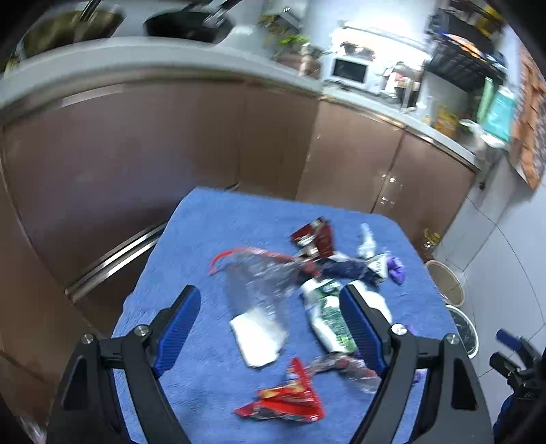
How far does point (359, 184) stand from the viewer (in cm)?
101.4

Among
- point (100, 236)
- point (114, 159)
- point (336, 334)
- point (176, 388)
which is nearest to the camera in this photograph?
point (176, 388)

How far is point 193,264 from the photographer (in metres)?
0.317

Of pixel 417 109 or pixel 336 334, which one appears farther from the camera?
pixel 417 109

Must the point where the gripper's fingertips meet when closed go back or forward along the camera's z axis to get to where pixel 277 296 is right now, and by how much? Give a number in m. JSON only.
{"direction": "forward", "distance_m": 0.130}

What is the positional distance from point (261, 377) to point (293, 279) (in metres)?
0.148

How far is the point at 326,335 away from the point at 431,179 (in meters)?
0.984

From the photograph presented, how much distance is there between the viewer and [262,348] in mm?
224

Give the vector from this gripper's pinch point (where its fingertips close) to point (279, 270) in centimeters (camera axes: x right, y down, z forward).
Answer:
(1.2, 2.0, 15.0)

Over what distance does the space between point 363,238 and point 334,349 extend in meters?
0.267

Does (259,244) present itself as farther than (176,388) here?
Yes

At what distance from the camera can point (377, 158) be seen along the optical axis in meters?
0.901

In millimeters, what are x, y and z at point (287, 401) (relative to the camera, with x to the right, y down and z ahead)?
(16, 155, 143)

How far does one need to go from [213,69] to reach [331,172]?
859mm

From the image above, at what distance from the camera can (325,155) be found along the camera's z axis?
1036 millimetres

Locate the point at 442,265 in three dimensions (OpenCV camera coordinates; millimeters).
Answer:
(829, 171, 747)

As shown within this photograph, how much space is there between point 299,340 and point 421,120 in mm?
1536

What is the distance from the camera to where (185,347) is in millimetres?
212

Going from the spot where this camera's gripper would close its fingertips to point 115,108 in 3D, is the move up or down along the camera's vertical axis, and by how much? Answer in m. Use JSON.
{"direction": "up", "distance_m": 0.225}

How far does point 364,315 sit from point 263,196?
0.807m

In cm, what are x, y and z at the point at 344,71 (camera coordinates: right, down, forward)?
(53.4, -114.5, 112.8)

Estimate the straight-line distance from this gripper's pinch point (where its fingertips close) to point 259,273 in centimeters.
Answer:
13.6

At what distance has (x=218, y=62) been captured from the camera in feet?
1.066

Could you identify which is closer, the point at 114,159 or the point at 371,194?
the point at 114,159

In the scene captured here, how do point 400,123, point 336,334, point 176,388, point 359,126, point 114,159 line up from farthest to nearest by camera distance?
1. point 359,126
2. point 400,123
3. point 114,159
4. point 336,334
5. point 176,388

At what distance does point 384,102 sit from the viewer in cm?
108.7

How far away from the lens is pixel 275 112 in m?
0.633
